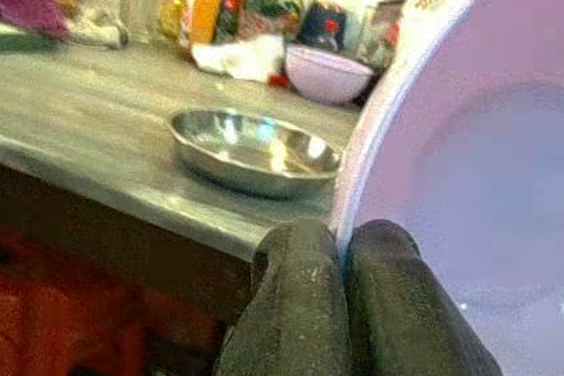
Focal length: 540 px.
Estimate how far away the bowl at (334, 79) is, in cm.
82.3
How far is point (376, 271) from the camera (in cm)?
7.6
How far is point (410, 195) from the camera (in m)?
0.127
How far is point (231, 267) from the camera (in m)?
0.378
